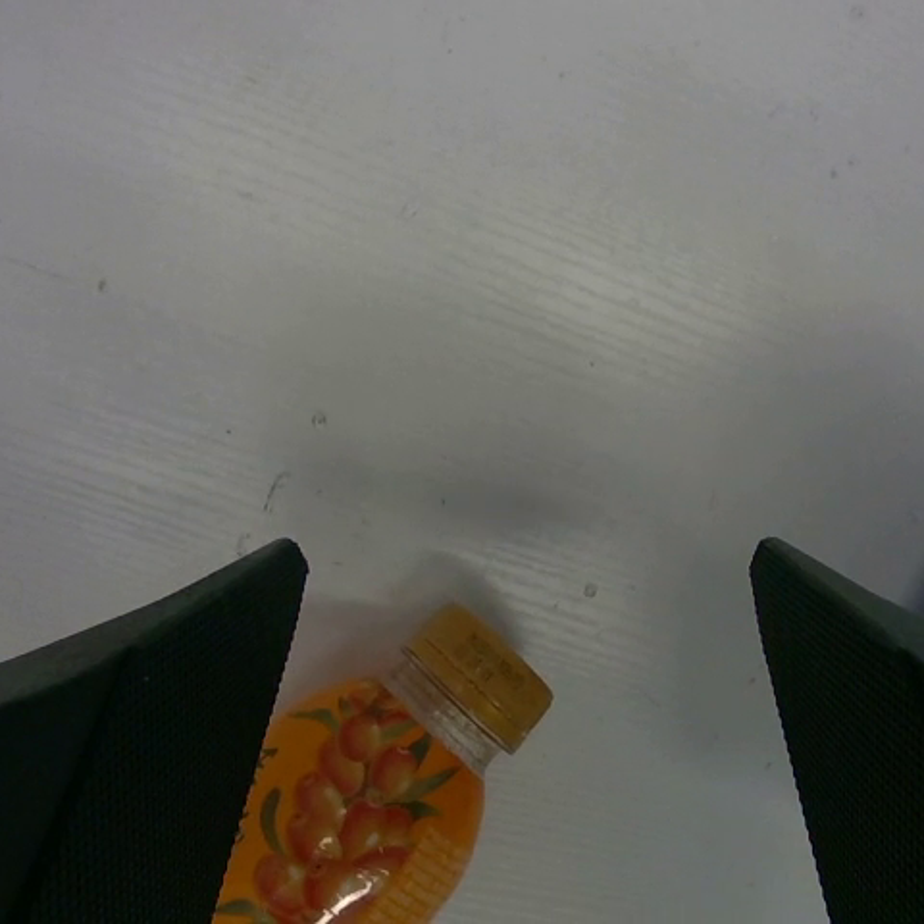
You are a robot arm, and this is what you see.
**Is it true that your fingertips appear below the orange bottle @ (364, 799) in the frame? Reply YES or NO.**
NO

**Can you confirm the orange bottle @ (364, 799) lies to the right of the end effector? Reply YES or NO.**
NO

